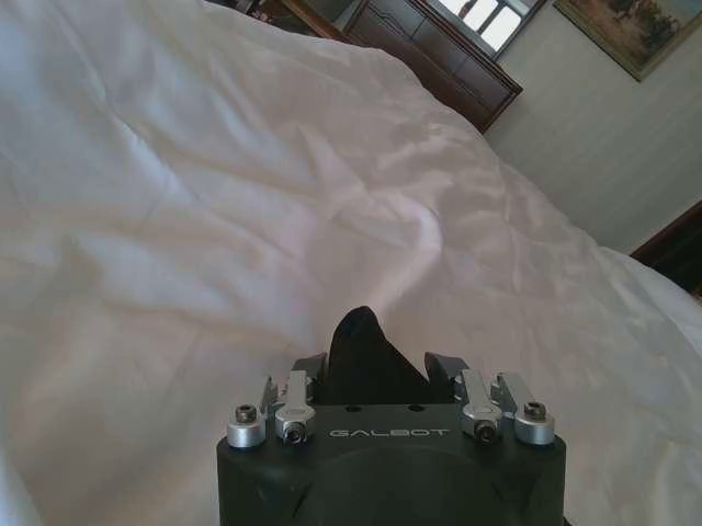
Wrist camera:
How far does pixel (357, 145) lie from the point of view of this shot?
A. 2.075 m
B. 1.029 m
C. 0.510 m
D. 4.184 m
C.

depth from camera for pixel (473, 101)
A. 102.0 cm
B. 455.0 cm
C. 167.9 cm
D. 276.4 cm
D.

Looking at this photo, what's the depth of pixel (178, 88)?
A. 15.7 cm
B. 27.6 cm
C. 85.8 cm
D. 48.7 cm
B.

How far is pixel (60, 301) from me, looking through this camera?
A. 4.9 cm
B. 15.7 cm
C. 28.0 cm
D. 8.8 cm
B.

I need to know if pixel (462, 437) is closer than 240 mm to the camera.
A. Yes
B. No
A.

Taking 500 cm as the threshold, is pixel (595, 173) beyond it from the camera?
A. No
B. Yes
A.

